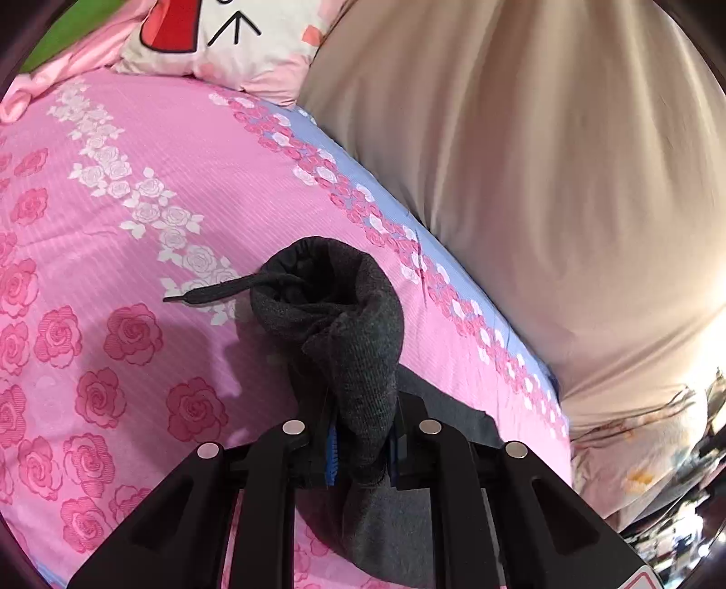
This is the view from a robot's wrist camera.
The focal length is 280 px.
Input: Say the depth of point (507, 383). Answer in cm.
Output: 46.7 centimeters
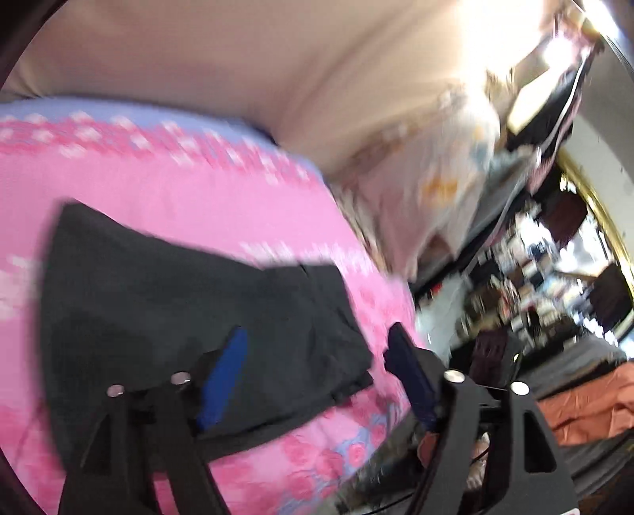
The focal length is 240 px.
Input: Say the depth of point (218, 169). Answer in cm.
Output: 36.3 centimeters
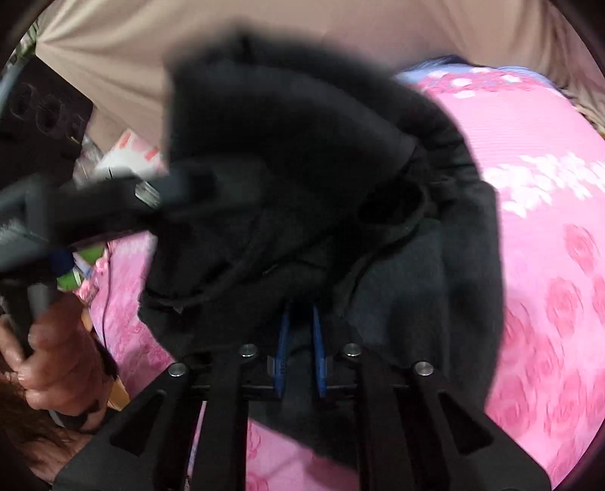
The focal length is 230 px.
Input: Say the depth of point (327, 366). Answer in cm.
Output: 7.7 centimeters
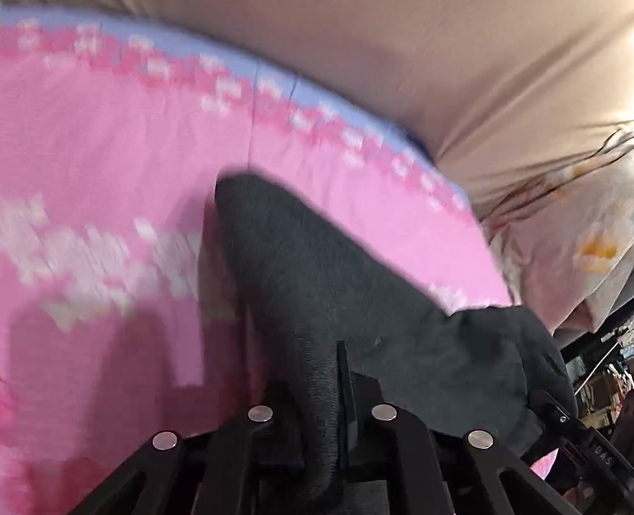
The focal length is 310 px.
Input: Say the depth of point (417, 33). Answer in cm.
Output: 34.8 centimeters
